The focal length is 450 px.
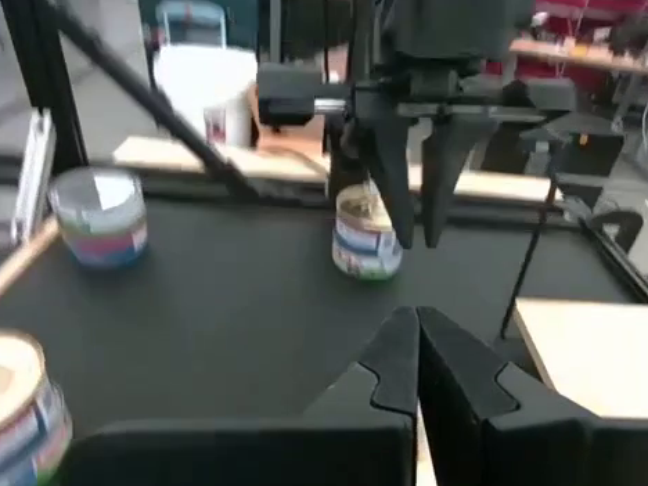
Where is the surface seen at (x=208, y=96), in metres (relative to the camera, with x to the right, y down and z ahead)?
(-0.461, -0.593, 1.878)

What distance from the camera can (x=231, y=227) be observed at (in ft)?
1.904

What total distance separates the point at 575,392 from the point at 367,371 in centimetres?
35.0

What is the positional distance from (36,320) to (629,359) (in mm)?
540

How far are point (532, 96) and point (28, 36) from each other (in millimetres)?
516

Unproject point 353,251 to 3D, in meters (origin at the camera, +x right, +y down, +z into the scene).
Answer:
(0.034, 0.009, 0.497)

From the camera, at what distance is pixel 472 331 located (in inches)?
17.97

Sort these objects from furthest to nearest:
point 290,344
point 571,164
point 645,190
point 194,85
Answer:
point 645,190 > point 571,164 > point 194,85 > point 290,344

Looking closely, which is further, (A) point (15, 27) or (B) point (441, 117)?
(A) point (15, 27)

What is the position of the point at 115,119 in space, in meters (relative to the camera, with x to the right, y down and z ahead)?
(-1.067, -0.636, 2.449)

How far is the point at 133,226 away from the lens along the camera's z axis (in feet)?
1.637

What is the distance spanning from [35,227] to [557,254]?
25.60 inches

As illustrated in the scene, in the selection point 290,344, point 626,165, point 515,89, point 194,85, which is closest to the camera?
point 515,89

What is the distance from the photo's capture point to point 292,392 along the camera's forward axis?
1.257 feet

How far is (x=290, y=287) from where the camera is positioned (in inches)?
19.42

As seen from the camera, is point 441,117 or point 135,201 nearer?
point 441,117

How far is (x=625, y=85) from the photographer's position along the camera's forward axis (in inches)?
151.40

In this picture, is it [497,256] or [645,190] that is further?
[645,190]

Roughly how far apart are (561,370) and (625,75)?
15.181 ft

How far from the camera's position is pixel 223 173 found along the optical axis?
60.9cm

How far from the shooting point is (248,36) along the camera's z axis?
252.3 cm

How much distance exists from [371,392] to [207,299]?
0.427 metres

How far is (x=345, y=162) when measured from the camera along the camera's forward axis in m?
0.587
